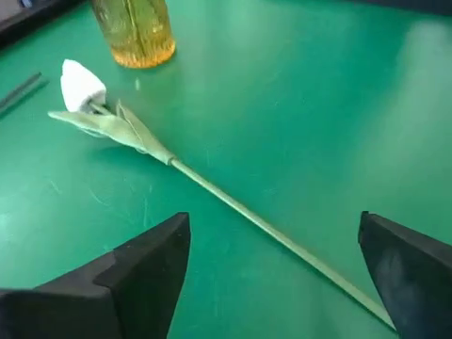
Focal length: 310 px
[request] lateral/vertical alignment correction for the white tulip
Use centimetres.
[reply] left by 13.8, up by 3.9
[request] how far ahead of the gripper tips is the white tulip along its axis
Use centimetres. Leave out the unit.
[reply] 14.3
